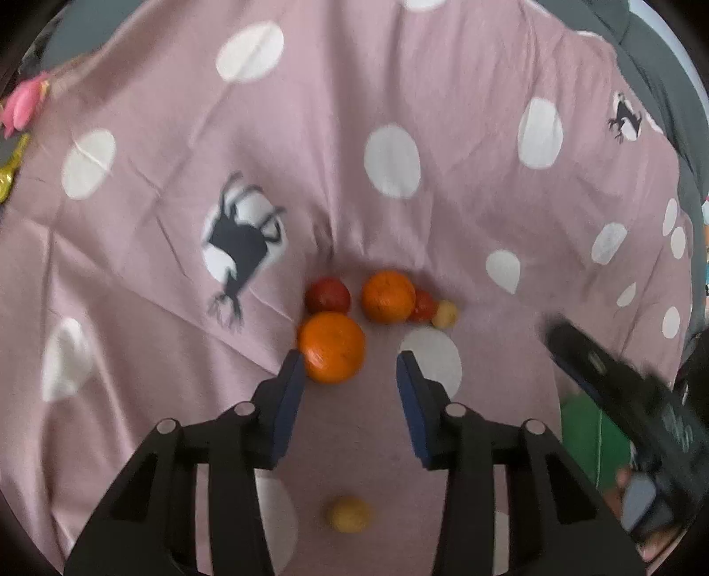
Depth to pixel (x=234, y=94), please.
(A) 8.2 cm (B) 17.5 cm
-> (B) 17.5 cm
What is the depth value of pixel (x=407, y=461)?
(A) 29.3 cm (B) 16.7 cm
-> (B) 16.7 cm
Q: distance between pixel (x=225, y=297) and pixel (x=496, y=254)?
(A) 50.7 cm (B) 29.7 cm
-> (B) 29.7 cm
